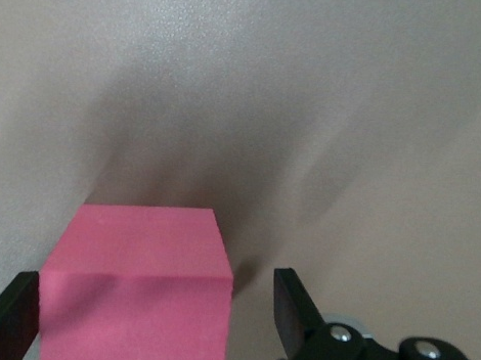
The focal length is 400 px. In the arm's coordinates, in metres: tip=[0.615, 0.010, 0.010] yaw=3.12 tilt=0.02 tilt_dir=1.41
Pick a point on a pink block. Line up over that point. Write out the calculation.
Pink block: at (135, 281)
Going straight down, the gripper lands at: (158, 274)
Gap right in the image ≈ -0.003 m
Gap up in the image ≈ 0.021 m
Image right, in the arm's axes = (cos(yaw), sin(yaw)) = (cos(3.12), sin(3.12)) = (-1.000, 0.022)
Image up, in the arm's axes = (-sin(yaw), cos(yaw)) = (-0.022, -1.000)
Move = gap right * image right + gap up * image up = -0.003 * (-1.000, 0.022) + 0.021 * (-0.022, -1.000) = (0.003, -0.021) m
Target = tip + move = (0.615, 0.010) + (0.003, -0.021) = (0.618, -0.011) m
Length of the move = sqrt(0.003^2 + (-0.021)^2) = 0.021 m
Lined up before the move (within 0.02 m)? 0.021 >= 0.02, so no
